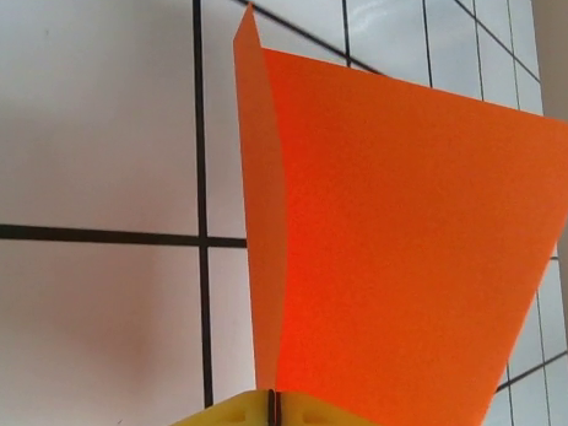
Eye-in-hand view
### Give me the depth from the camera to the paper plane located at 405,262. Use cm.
10.0

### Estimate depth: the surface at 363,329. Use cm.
10.1

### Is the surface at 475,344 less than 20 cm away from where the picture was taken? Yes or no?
Yes.

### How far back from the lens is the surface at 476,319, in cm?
10.2

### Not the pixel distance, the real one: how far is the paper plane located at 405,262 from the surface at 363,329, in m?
0.017

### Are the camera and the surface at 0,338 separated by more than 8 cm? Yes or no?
Yes.

